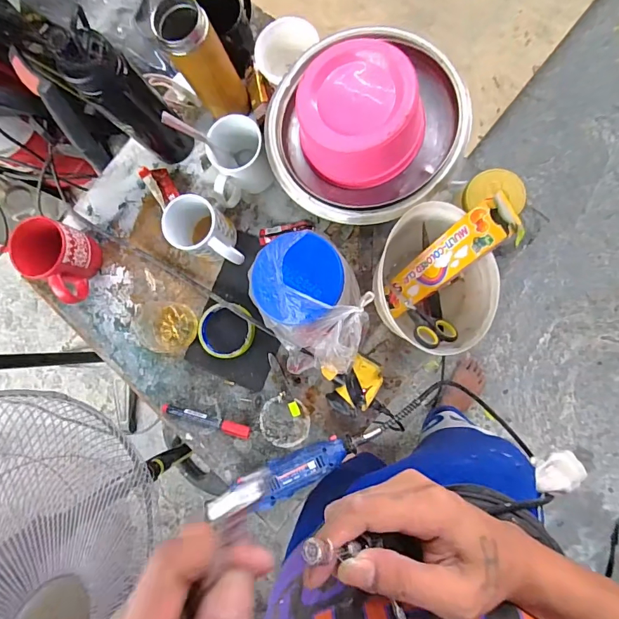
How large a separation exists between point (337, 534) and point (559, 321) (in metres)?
1.310

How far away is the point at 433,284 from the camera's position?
52.7cm

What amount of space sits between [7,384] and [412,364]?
1668mm

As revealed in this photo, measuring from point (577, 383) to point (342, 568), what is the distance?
130.9cm

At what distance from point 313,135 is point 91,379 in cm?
140.3

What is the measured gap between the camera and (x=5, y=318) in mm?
1656

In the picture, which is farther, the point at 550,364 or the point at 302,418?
the point at 550,364

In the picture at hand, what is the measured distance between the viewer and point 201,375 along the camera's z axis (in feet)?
2.206

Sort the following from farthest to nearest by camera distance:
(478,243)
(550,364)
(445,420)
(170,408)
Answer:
(550,364) > (445,420) > (170,408) > (478,243)

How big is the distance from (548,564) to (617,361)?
124.4cm

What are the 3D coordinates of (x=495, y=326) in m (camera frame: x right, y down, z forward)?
(0.589, 0.055, 1.327)

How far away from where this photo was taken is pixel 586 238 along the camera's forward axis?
1.296 m

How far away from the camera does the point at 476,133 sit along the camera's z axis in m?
1.321

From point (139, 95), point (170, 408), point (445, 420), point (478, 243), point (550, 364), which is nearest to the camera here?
point (478, 243)

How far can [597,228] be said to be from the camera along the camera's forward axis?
129.9 centimetres

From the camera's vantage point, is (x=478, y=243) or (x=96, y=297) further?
(x=96, y=297)

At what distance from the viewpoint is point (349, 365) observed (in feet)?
1.901

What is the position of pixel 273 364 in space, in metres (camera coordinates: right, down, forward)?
(-0.056, 0.086, 0.654)

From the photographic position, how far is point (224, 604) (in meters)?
0.180

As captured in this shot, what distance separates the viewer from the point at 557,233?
1.303 m

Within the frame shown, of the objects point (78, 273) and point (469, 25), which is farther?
point (469, 25)

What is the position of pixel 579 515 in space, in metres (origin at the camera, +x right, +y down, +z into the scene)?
(0.787, 0.599, 1.215)

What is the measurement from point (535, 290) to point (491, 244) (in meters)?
0.995
